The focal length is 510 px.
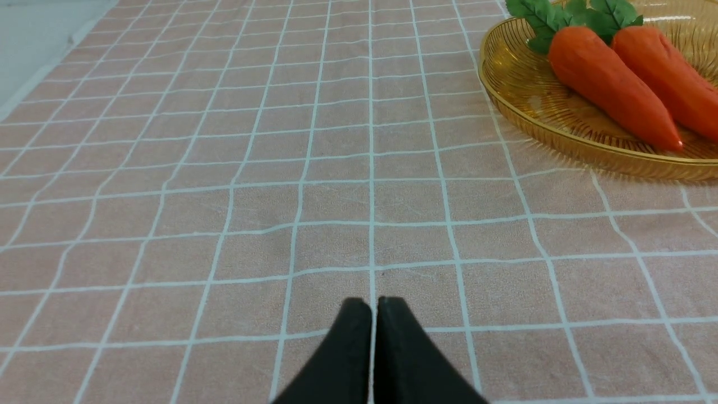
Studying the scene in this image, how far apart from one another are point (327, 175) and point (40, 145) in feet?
0.792

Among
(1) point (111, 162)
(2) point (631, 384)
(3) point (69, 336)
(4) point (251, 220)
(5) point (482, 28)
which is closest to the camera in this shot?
(2) point (631, 384)

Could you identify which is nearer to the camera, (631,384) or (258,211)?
(631,384)

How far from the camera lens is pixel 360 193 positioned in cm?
33.5

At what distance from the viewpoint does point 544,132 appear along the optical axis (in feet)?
1.111

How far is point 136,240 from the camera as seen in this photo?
1.043 feet

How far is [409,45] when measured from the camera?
49.6cm

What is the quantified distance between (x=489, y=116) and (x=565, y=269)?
0.514 ft

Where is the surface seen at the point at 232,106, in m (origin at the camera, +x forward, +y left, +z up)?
(0.432, 0.110, 0.087)

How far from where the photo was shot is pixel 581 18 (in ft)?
1.408

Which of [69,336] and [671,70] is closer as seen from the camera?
[69,336]

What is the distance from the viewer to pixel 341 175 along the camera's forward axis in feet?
1.150

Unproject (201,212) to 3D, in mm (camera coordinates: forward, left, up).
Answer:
(332, 105, -3)

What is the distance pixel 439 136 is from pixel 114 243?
23.4 centimetres

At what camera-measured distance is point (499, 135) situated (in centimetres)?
37.3

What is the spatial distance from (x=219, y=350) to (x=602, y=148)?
24.3 cm

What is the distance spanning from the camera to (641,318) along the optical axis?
251mm
